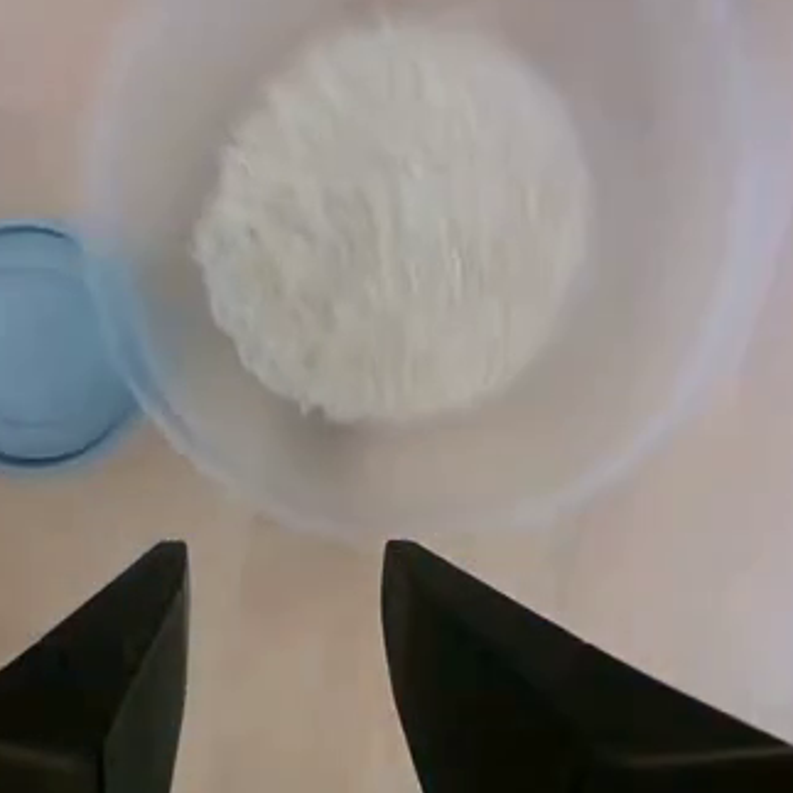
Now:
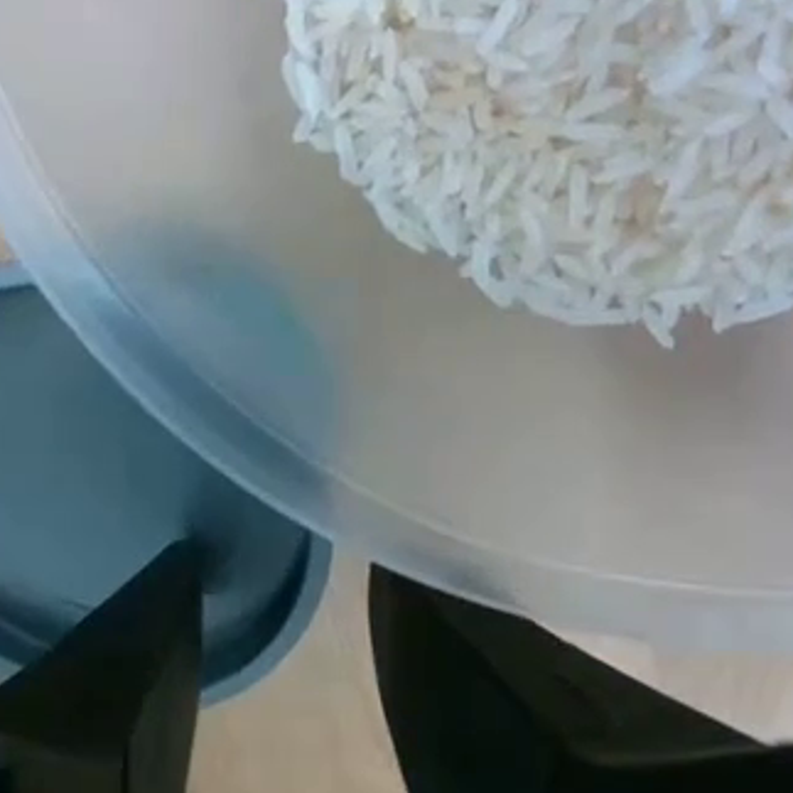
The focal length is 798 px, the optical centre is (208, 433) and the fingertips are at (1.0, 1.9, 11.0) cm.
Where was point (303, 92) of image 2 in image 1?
[203, 240]
